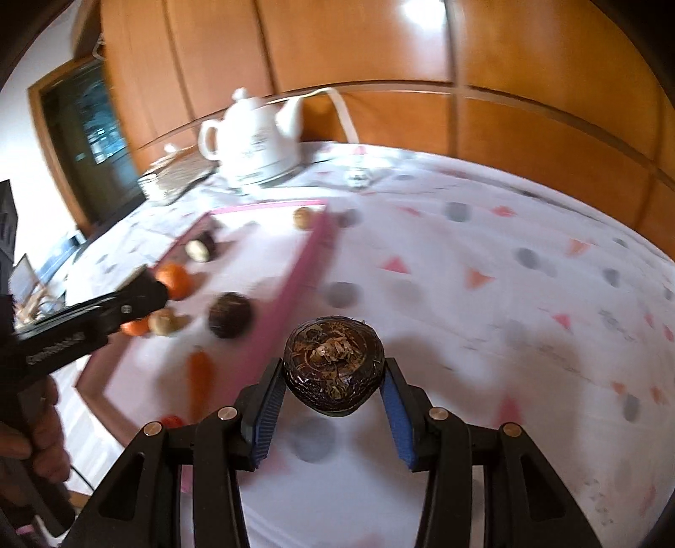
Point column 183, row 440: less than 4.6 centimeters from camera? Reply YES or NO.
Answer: NO
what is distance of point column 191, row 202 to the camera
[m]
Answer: roughly 0.472 meters
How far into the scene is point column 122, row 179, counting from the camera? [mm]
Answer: roughly 2696 millimeters
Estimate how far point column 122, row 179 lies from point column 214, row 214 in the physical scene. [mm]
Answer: roughly 4187 millimeters
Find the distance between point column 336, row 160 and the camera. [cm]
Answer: roughly 44.6 centimeters
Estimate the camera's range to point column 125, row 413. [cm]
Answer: roughly 15.6 centimeters
